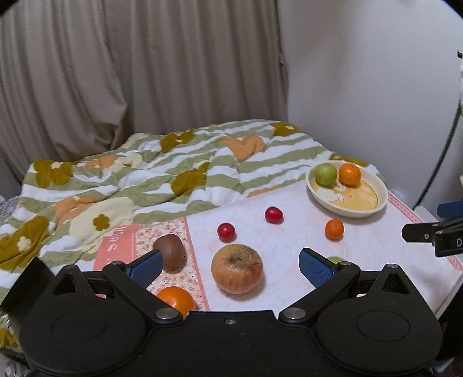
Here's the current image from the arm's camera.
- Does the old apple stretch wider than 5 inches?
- No.
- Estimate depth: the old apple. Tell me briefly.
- About 10.5 inches from the camera.
